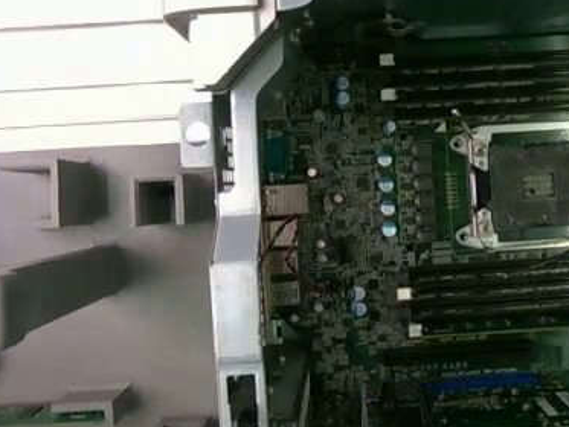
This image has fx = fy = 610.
> Where along the depth axis is pixel (299, 345), counting from the camera? Answer in centimeters.
Around 36 cm.
> Quick one: depth of pixel (293, 351)? Answer in centimeters.
35 cm.
> Please tell me the depth of pixel (124, 49) as seen from the camera. Answer in centimeters.
The camera is 39 cm from pixel (124, 49).
> Please tell me the depth of pixel (348, 102) as seen from the camera. Answer in centimeters.
It's roughly 36 cm from the lens.
> Give me the depth of pixel (176, 133). Answer in centimeters.
Somewhere near 39 cm.
> Let me know the depth of pixel (482, 293). Answer in centimeters.
Close to 35 cm.
> Does pixel (452, 105) fall at a range of less than 20 cm from the camera?
no
> Work out how far pixel (452, 105) is from pixel (124, 49). Answer in centimeters.
They're about 21 cm apart.
